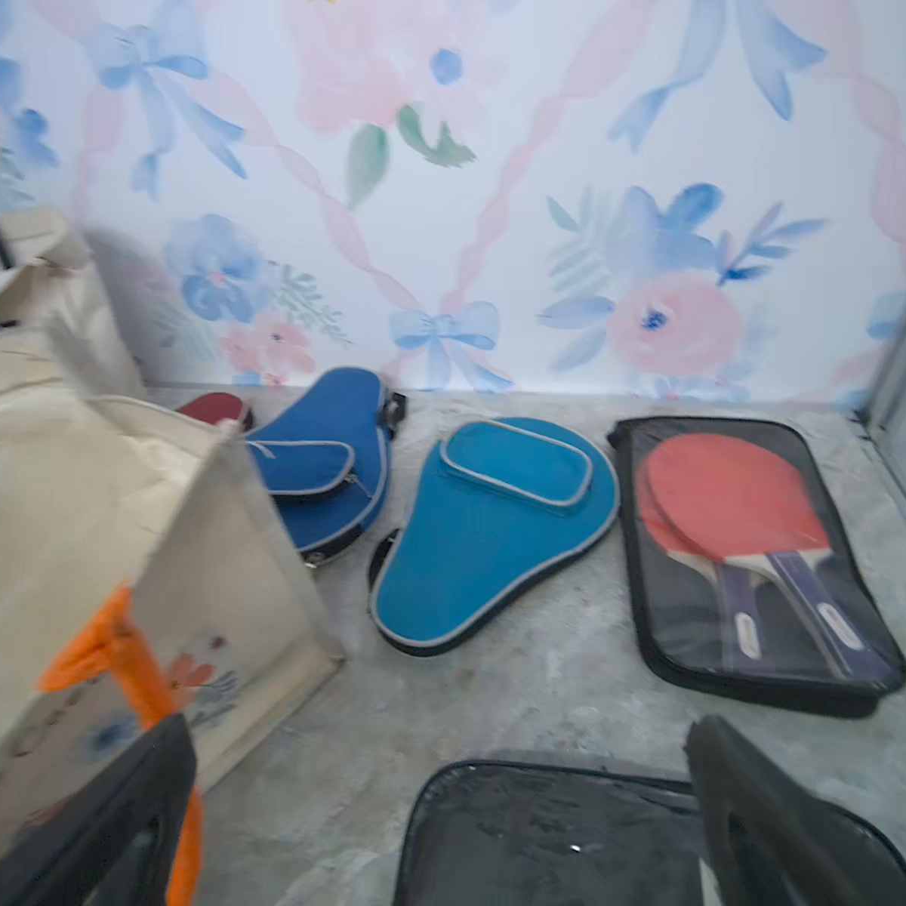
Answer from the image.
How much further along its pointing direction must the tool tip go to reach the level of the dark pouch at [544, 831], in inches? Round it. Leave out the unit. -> 5
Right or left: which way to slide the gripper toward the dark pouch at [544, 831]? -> right
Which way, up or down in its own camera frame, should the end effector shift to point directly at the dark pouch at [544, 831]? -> down
